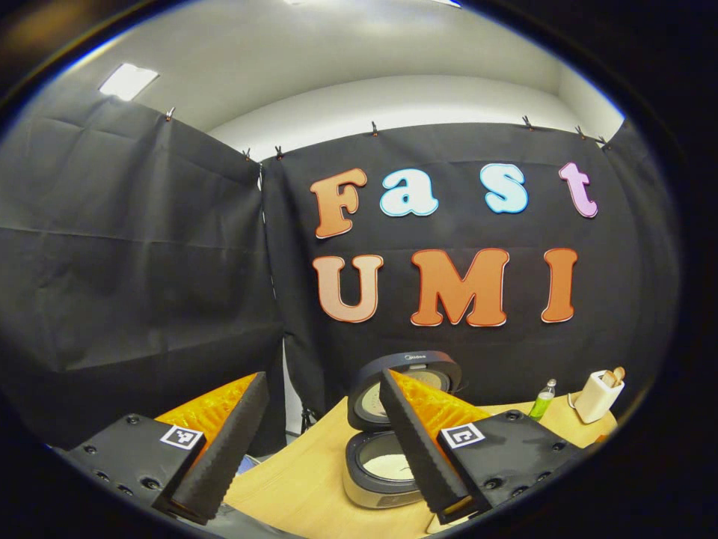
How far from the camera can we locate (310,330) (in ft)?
3.650

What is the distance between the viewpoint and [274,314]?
1.081 metres

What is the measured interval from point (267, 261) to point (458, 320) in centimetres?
90.6

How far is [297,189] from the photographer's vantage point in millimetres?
1074

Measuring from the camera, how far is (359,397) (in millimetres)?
384

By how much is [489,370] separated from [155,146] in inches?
61.76

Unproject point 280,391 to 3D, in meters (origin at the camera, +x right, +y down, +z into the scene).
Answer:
(-0.382, 0.717, 1.035)

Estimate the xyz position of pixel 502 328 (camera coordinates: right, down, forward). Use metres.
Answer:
(0.544, 0.237, 0.747)

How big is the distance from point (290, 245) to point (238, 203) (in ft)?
1.116

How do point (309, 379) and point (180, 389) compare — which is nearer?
point (180, 389)

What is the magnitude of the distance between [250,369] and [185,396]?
1.145ft

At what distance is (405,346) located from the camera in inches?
34.86

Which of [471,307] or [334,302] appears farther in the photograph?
[334,302]

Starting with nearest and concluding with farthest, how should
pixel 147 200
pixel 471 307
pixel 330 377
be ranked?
1. pixel 147 200
2. pixel 471 307
3. pixel 330 377

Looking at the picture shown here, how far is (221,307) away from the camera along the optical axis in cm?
78.3

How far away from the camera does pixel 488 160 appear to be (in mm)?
779

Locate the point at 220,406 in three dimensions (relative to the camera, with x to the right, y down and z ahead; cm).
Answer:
(-6.9, 8.3, 8.9)

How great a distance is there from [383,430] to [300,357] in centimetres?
77.6

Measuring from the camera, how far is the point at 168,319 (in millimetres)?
555

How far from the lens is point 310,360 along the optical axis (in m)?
1.115

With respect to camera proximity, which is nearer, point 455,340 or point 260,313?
point 455,340

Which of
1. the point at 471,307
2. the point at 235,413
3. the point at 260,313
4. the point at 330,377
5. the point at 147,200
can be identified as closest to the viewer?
the point at 235,413

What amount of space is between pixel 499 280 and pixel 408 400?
0.809 meters
